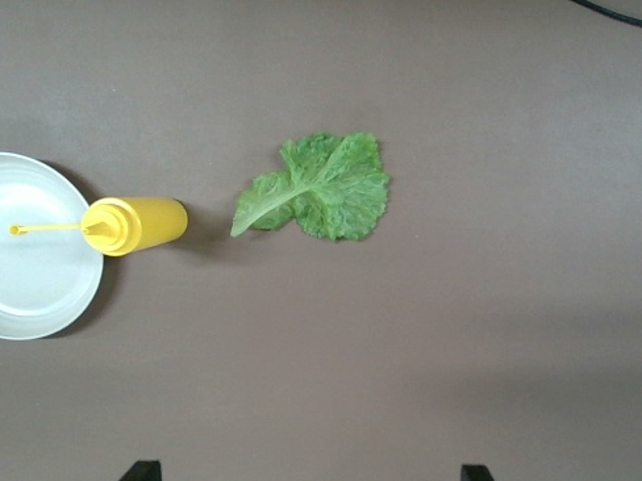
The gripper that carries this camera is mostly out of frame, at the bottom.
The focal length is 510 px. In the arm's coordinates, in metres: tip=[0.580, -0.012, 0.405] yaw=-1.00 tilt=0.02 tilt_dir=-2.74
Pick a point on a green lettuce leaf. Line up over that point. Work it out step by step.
Green lettuce leaf: at (333, 184)
Where the gripper would land: (337, 294)
Gap right in the picture: about -0.002 m
Gap up in the picture: about 0.118 m
Picture right, in the arm's axes = (cos(yaw), sin(yaw)) = (cos(-1.00), sin(-1.00)) = (0.540, -0.841)
Picture up, in the arm's axes = (-sin(yaw), cos(yaw)) = (0.841, 0.540)
Move = gap right * picture right + gap up * picture up = -0.002 * (0.540, -0.841) + 0.118 * (0.841, 0.540) = (0.098, 0.065) m
Goal = tip + move = (0.580, -0.012) + (0.098, 0.065) = (0.678, 0.053) m
Distance to move = sqrt(0.098^2 + 0.065^2) = 0.118 m
Lined up before moving (within 0.02 m)? 0.118 >= 0.02, so no
